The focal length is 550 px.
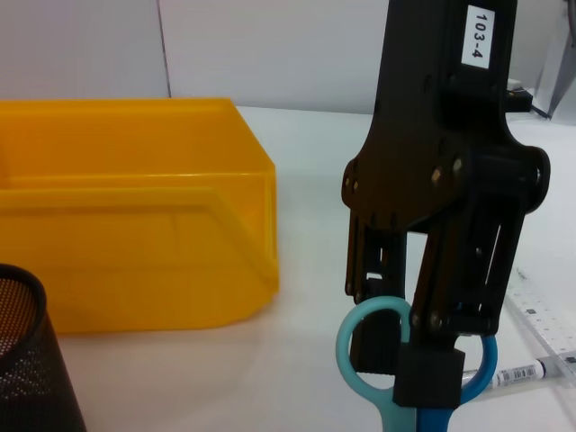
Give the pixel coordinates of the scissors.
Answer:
(400, 421)

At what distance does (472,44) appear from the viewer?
164 millimetres

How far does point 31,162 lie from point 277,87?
0.370 metres

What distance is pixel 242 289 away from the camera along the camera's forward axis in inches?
13.87

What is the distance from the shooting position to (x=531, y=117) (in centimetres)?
192.7

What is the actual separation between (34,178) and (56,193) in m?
0.158

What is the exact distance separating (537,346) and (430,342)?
9.15 inches

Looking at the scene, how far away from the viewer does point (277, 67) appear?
0.706 meters

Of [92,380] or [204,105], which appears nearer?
[92,380]

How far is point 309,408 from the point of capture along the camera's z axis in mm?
324

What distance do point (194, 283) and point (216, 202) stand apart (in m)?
0.067

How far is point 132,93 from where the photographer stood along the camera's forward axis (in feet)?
2.440

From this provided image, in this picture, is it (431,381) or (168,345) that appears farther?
(168,345)

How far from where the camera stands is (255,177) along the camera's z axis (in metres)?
0.438

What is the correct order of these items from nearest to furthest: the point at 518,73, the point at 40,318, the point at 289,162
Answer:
the point at 40,318
the point at 289,162
the point at 518,73

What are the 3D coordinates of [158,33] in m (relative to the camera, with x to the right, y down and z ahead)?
(-0.156, -0.234, 0.700)

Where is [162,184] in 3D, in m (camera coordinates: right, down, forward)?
(-0.096, -0.028, 0.441)

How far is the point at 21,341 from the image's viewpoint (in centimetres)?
22.9
